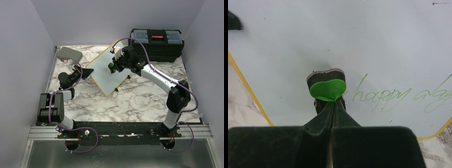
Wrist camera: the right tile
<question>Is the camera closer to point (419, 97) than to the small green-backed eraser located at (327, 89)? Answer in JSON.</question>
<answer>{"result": false}</answer>
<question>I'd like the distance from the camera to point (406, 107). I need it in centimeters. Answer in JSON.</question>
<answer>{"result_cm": 23.2}</answer>
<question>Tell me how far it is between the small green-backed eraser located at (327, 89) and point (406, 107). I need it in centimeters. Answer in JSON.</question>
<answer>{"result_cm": 16.5}</answer>
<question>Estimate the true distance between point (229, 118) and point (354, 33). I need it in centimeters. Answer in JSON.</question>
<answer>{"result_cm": 36.0}</answer>
